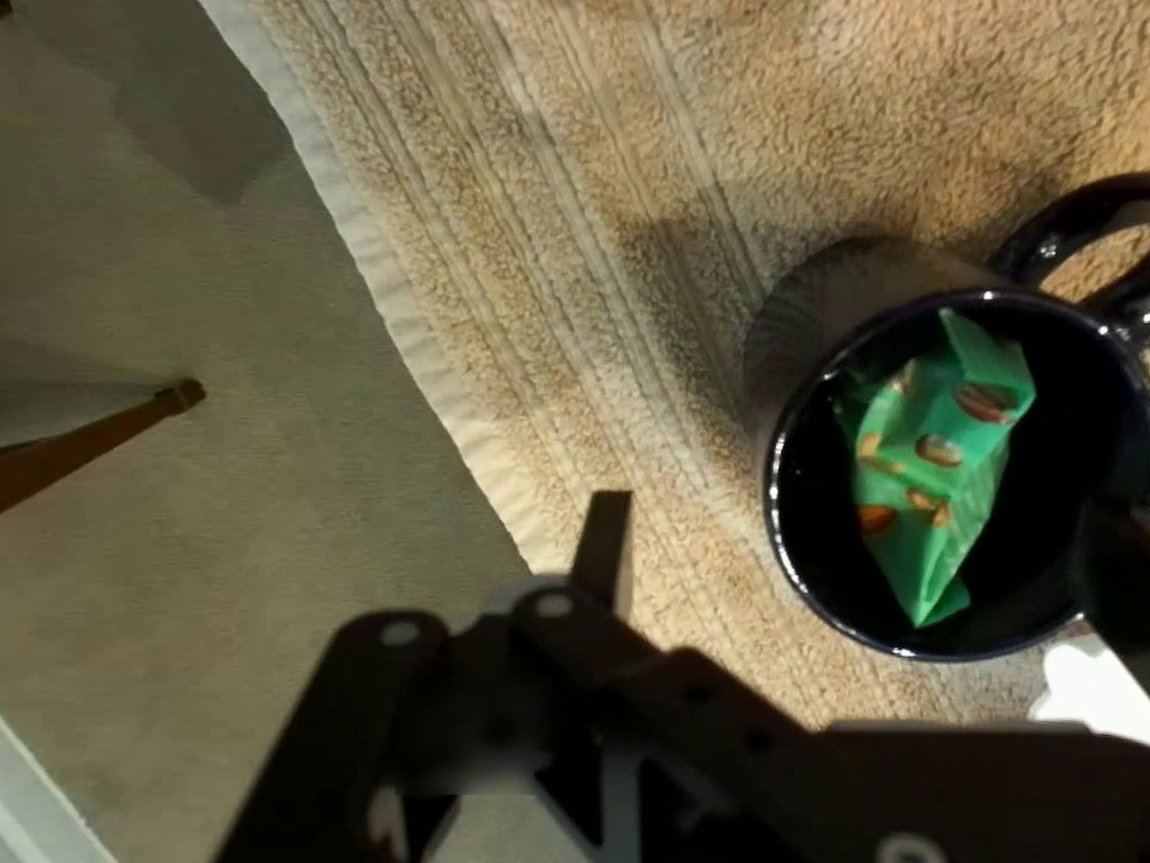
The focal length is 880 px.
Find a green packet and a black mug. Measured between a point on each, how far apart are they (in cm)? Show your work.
Green packet: pixel (932, 417), depth ≈ 19.5 cm
Black mug: pixel (847, 315), depth ≈ 18.3 cm
Difference across the image ≈ 3.0 cm
Depth difference = 19.5 − 18.3 = 1.2 cm
Straight-line distance = √(difference across the image² + depth difference²) = √(3.0² + 1.2²) = 3.2 cm
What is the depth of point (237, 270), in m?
1.040
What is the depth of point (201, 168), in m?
1.003
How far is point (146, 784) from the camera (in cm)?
131.9
